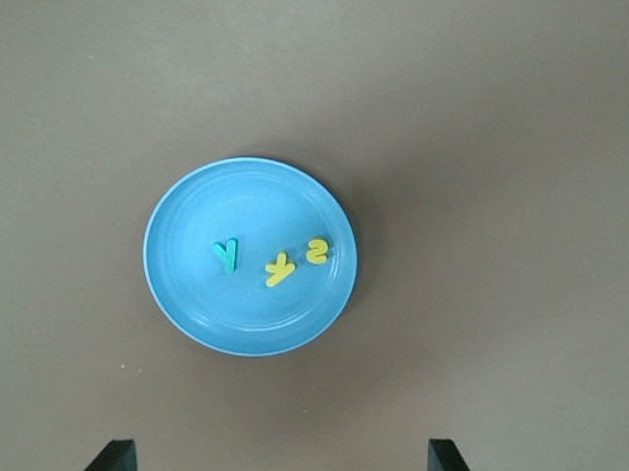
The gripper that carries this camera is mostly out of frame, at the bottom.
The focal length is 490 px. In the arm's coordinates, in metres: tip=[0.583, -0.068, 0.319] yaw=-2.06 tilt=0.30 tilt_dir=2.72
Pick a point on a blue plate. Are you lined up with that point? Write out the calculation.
Blue plate: pixel (258, 202)
Where the gripper would land: (295, 201)
Offset right in the image ≈ -0.033 m
Offset up in the image ≈ 0.000 m
Image right, in the arm's axes = (cos(yaw), sin(yaw)) = (cos(-2.06), sin(-2.06)) = (-0.470, -0.883)
Image up, in the arm's axes = (-sin(yaw), cos(yaw)) = (0.883, -0.470)
Move = offset right × image right + offset up × image up = -0.033 × (-0.470, -0.883) + 0.000 × (0.883, -0.470) = (0.016, 0.029) m
Target = tip + move = (0.583, -0.068) + (0.016, 0.029) = (0.599, -0.039) m
Length of the move = √(0.016² + 0.029²) = 0.033 m
Lined up (within 0.02 m)? 0.033 ≥ 0.02, so no
